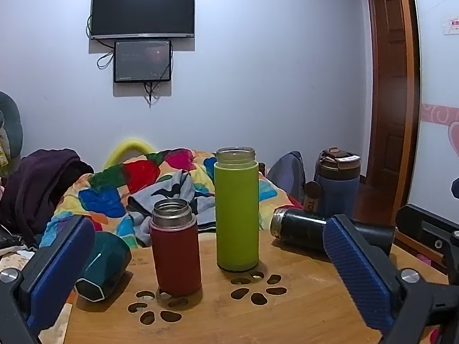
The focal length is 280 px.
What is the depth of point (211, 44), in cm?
201.4
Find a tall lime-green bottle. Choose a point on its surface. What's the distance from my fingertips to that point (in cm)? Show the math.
Where the fingertips would meet: at (209, 211), depth ≈ 13.1 cm
Tall lime-green bottle: at (235, 167), depth ≈ 35.9 cm
Forward = object depth - fingertip depth = 35.9 - 13.1 = 22.8 cm
Right of the fingertips ≈ 3.5 cm
Down from the fingertips ≈ 0.2 cm
Distance = √(forward² + right² + down²) = √(22.8² + 3.5² + 0.2²) = 23.1 cm
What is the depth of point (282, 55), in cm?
217.6
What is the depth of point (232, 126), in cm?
216.4
